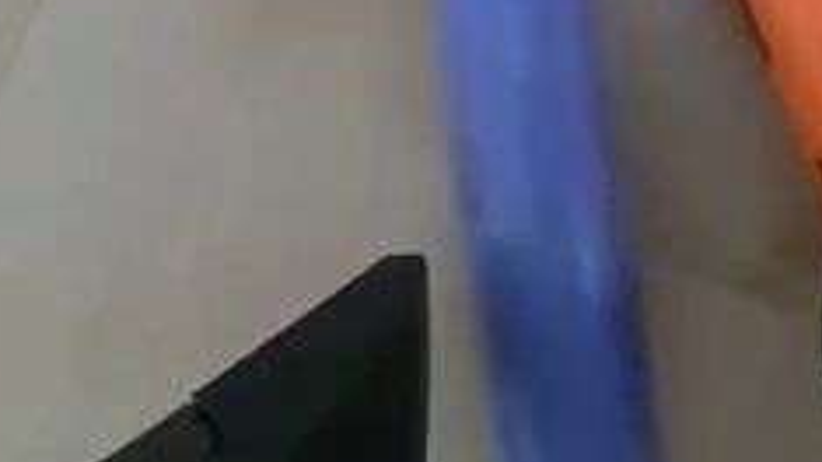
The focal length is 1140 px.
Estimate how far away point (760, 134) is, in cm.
12.5
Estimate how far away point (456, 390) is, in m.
0.127
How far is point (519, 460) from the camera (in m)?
0.112
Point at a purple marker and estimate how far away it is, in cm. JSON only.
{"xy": [540, 260], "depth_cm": 11.2}
